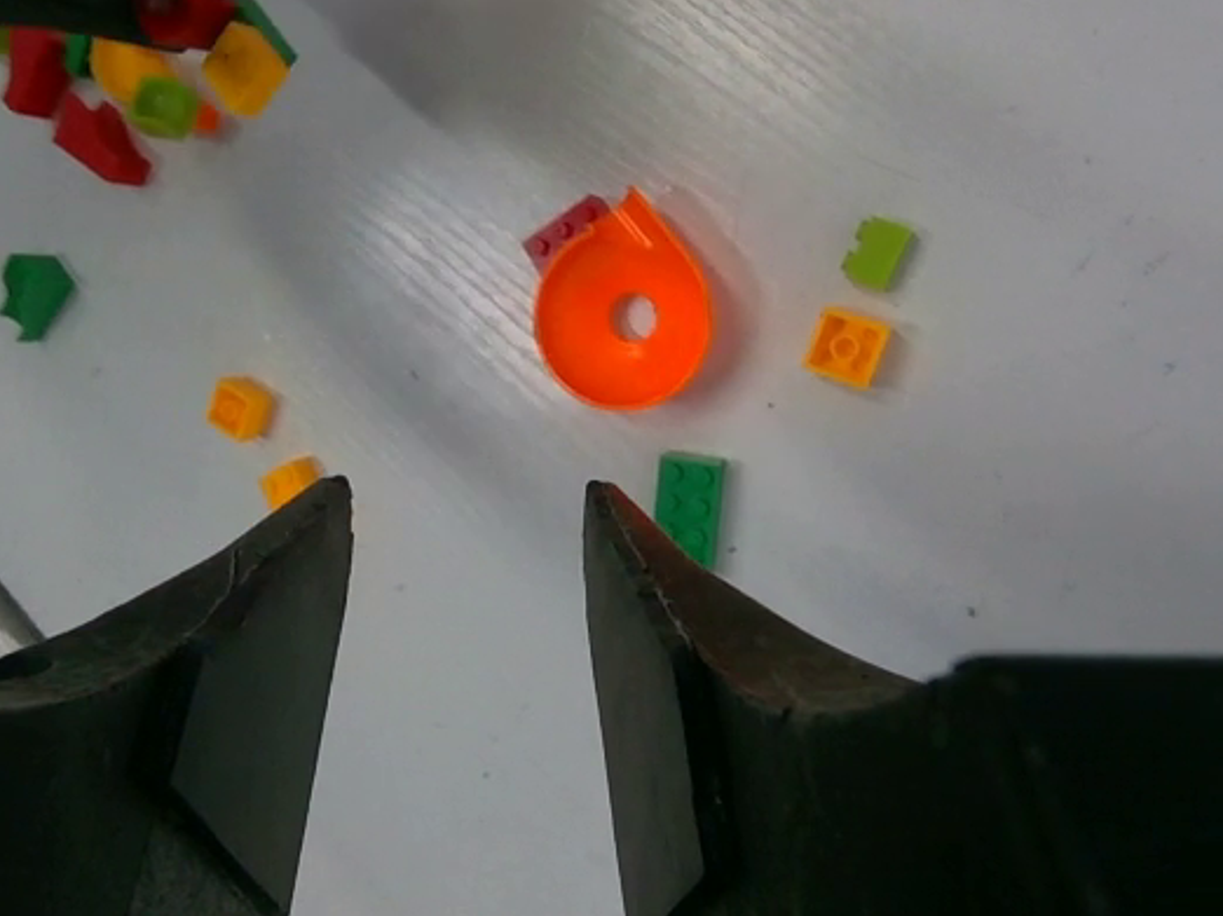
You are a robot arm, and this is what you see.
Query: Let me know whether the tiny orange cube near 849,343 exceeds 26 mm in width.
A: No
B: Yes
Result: A
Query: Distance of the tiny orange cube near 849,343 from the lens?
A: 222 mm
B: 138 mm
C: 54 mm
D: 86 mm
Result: A
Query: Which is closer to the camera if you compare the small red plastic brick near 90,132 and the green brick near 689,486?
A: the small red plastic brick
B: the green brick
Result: B
